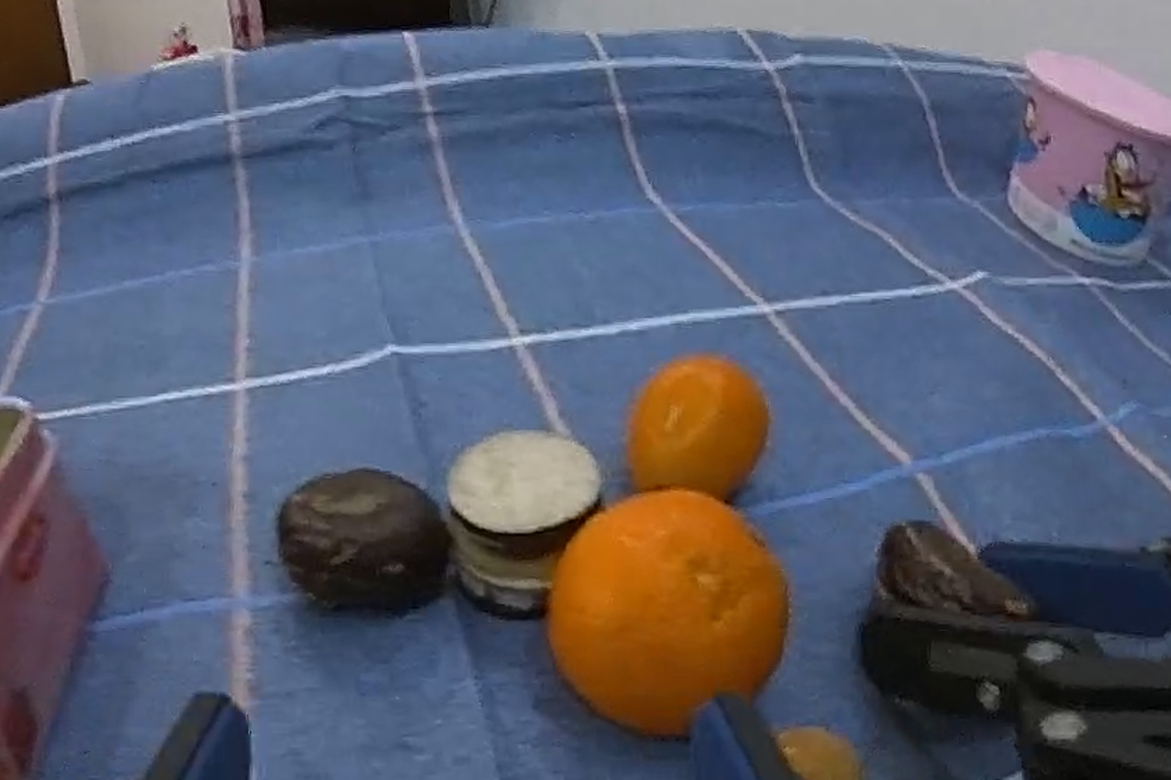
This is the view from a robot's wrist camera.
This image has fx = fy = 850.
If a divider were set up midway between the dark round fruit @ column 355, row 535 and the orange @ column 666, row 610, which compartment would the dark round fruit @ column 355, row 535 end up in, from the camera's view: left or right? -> left
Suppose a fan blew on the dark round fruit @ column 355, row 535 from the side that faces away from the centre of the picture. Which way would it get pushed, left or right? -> right
